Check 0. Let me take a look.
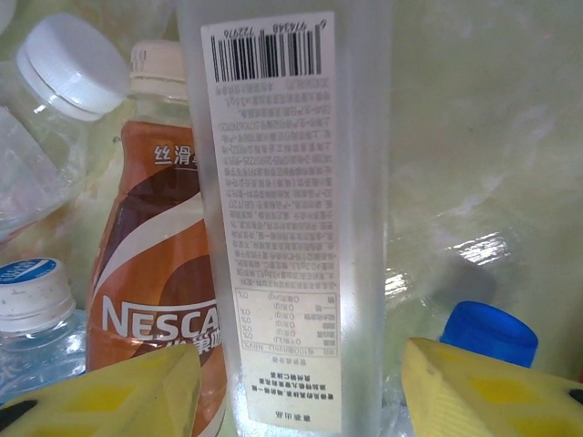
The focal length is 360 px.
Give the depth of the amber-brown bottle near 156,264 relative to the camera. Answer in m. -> 0.122 metres.
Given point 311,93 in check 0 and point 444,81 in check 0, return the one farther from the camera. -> Point 444,81 in check 0.
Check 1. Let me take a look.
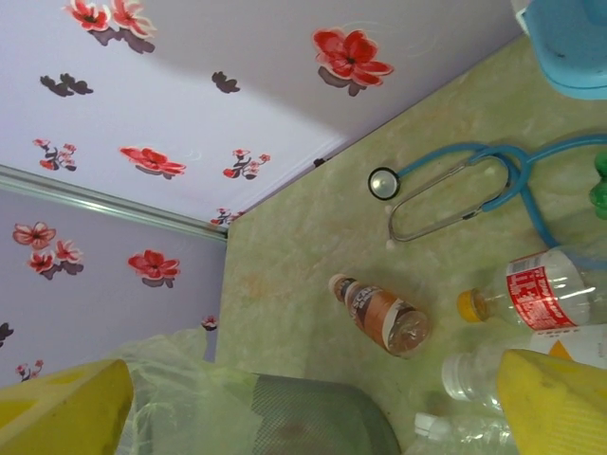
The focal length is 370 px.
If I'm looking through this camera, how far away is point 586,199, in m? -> 0.321 metres.
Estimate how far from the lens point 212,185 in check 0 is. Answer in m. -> 0.098 metres.
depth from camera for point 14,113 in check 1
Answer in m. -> 0.584 metres.
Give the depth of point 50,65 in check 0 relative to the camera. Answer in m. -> 0.111 metres.
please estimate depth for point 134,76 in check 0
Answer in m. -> 0.120 metres.
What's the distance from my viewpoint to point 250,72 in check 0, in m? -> 0.084 metres.
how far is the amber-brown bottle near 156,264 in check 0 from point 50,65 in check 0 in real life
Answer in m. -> 0.072 metres.
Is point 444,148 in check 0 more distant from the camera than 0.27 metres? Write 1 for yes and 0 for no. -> 0
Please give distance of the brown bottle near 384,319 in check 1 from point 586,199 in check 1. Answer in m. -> 0.213 metres.
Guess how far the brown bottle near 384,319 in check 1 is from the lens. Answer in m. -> 0.384 metres.
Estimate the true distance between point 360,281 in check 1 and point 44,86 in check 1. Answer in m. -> 0.534 metres.
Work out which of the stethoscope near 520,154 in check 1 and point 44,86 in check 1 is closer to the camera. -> The stethoscope near 520,154 in check 1.
